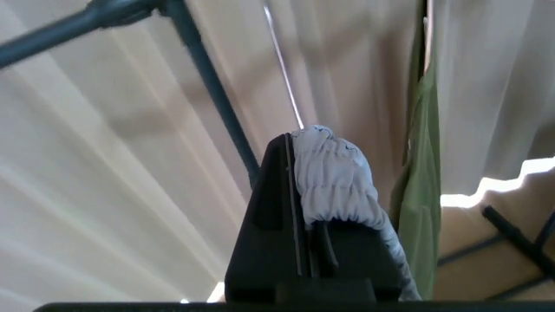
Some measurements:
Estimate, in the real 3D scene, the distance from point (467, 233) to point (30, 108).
roughly 1268 millimetres
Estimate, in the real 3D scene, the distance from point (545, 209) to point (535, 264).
roughly 215 millimetres
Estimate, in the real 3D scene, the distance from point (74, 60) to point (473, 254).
roughly 1228 millimetres
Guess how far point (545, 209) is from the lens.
roughly 980 millimetres
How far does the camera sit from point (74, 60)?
roughly 431 millimetres
